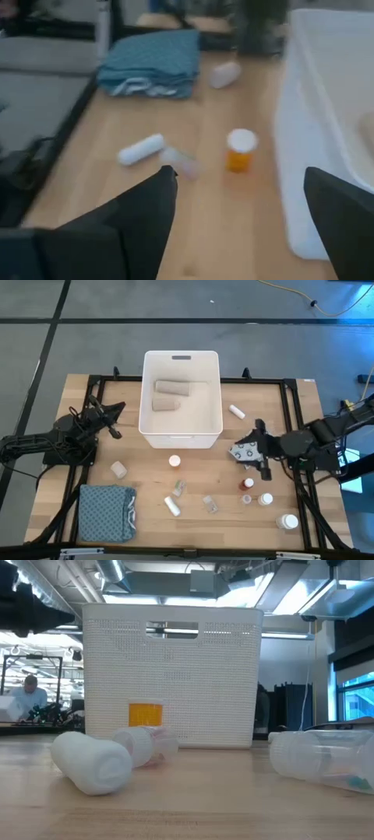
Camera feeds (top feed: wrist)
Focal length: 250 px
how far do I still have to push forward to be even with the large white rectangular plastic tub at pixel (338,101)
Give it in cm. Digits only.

36.2

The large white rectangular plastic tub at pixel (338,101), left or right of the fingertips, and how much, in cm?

right 20.5

